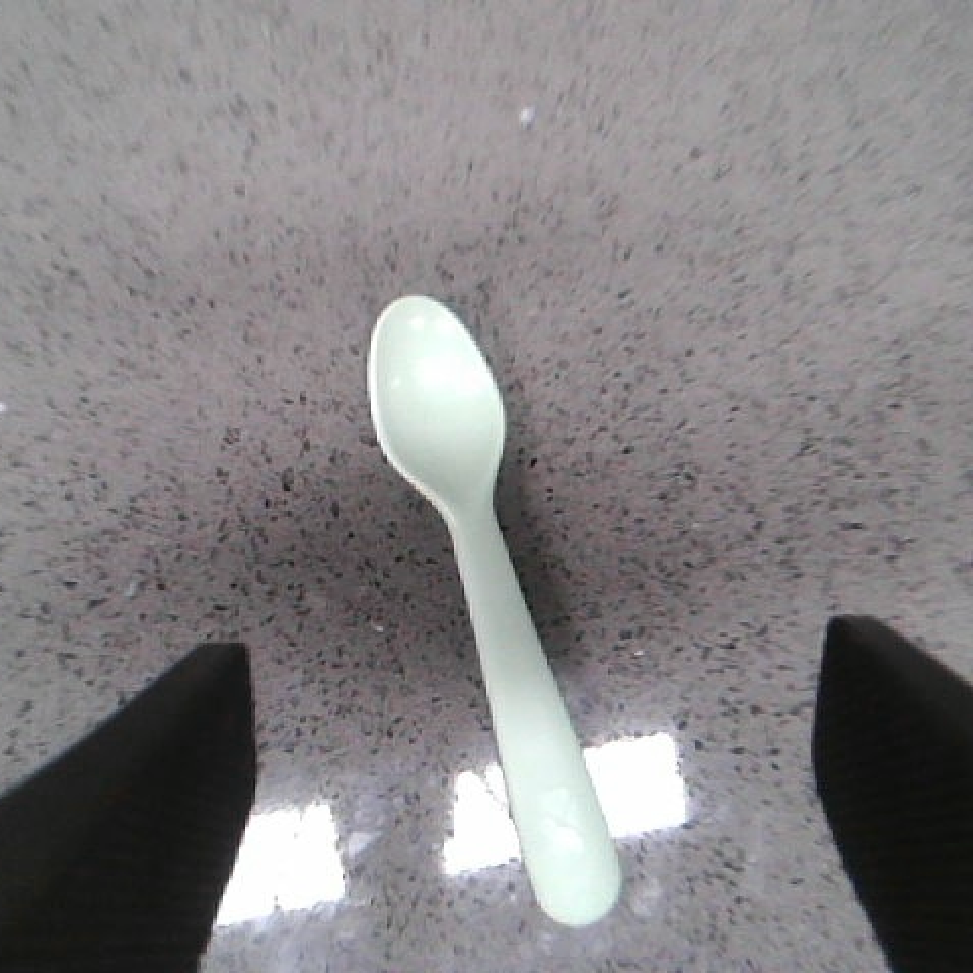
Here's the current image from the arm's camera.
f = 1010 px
estimated depth of the spoon: 10.2 in
the spoon horizontal offset from tool tip: Left 0.9 in
